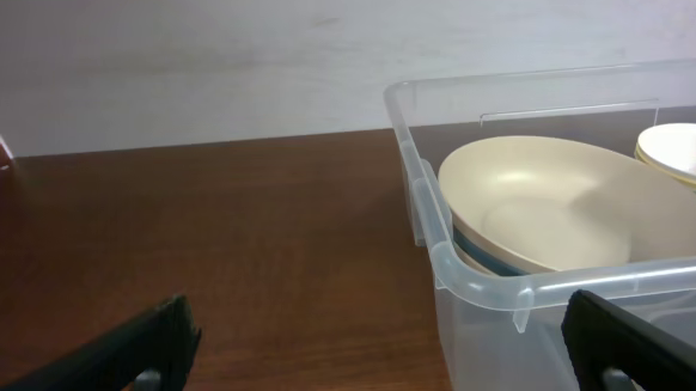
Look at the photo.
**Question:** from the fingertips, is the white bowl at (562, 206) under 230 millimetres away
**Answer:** no

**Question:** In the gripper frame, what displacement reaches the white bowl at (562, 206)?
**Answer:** right: 170 millimetres; down: 115 millimetres; forward: 248 millimetres

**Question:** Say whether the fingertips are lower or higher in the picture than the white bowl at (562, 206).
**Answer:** lower

